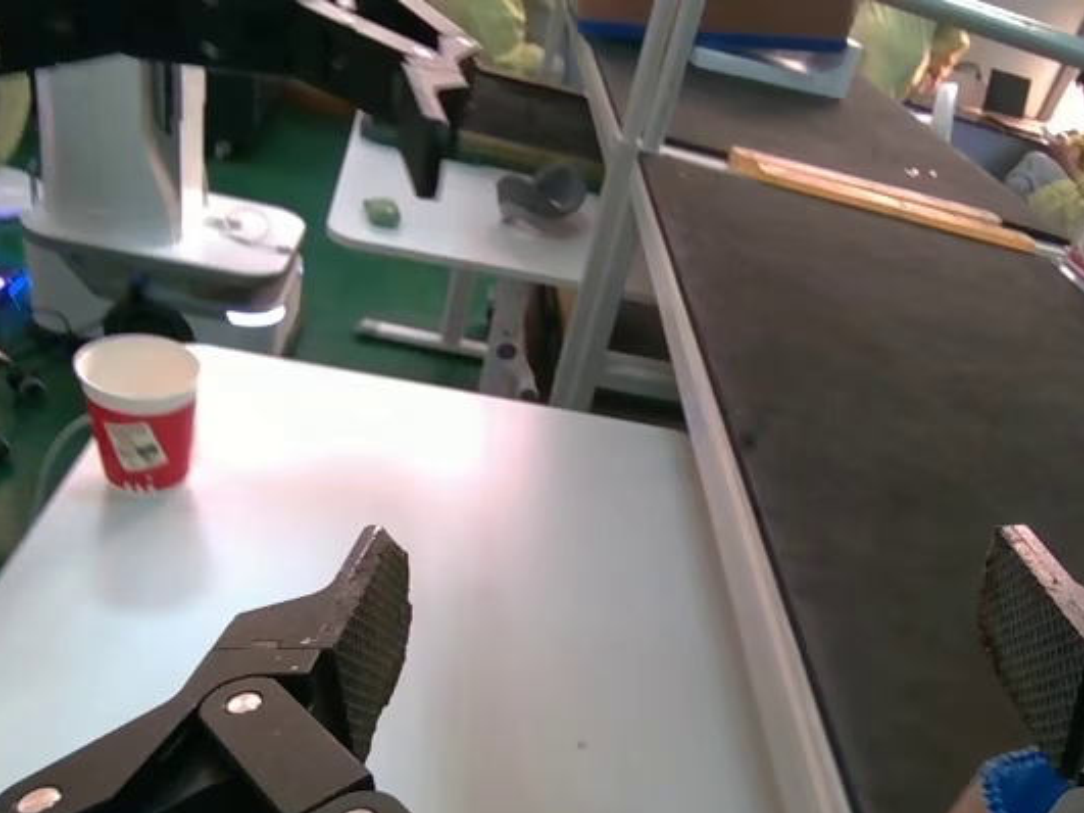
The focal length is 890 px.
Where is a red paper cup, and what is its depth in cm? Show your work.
Pixel: (143, 407)
Edge pixels: (136, 336), (136, 489)
Span in pixels = 489 - 336 = 153 px
Real span ≈ 11.6 cm
Depth = focal length × real span / span in pixels = 890 × 11.6 / 153 = 67.5 cm
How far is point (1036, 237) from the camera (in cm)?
114.8
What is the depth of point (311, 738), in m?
0.09
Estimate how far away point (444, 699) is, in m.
0.60
